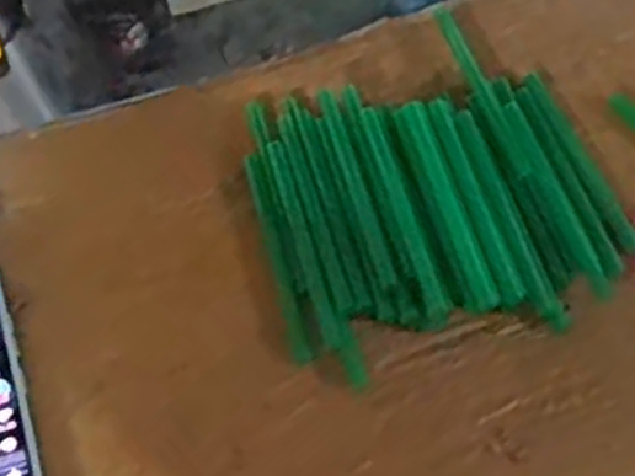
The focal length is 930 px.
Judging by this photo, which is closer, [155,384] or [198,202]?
[155,384]

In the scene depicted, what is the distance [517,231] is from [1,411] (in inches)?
9.17

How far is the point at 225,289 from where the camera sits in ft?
1.38

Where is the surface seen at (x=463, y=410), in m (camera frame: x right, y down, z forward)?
(0.062, 0.073, 0.389)

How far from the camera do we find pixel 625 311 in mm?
400

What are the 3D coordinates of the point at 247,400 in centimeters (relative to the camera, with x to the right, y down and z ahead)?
(-2.9, 6.9, 39.9)

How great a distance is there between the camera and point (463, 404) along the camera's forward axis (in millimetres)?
390

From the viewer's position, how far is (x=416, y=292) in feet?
1.30

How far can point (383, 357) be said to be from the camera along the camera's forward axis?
0.40 metres

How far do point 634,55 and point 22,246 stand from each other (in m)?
0.31

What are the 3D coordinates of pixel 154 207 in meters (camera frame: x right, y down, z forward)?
(-0.077, -0.015, 0.444)

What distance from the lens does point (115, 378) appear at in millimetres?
400

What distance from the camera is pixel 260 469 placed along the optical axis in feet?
1.27

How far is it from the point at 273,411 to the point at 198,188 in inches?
4.61

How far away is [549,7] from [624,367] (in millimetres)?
195

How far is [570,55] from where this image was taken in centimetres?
46.4

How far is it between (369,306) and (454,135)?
0.09 m

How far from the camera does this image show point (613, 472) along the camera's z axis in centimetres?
37.4

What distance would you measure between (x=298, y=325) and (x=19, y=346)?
0.392ft

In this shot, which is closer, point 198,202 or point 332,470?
point 332,470
